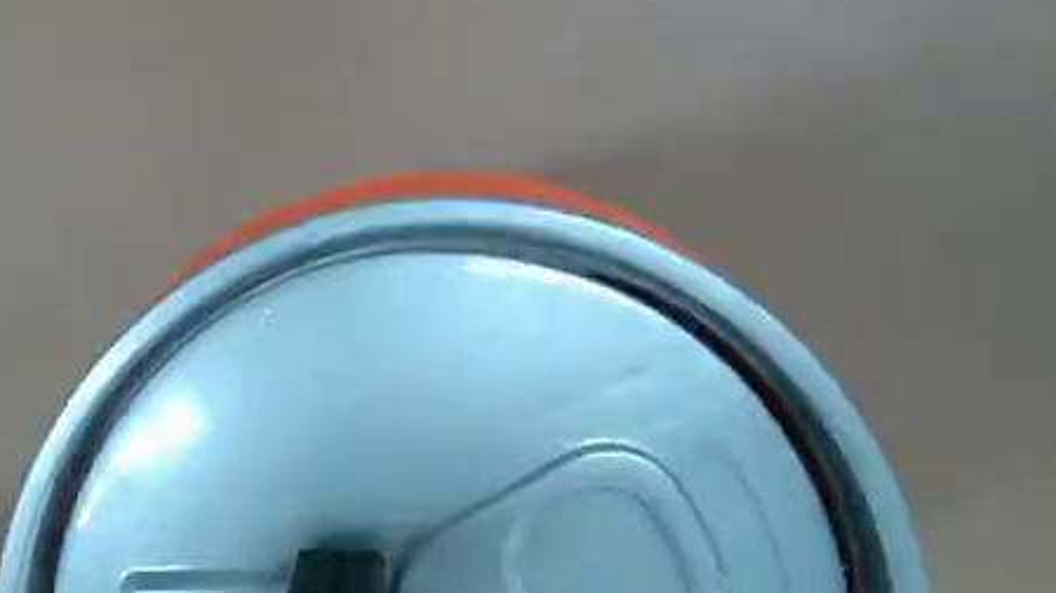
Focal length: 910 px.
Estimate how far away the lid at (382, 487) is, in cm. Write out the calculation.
Real span ~ 12.5 cm
Edges: (95, 442), (839, 559)
Apparent span = sqrt((839 - 95)**2 + (559 - 442)**2) = 753 px
Distance = focal length * real span / apparent span = 910 * 12.5 / 753 = 15.1 cm
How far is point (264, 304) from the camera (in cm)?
15.2
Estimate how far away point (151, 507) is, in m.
0.156
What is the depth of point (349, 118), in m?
0.365
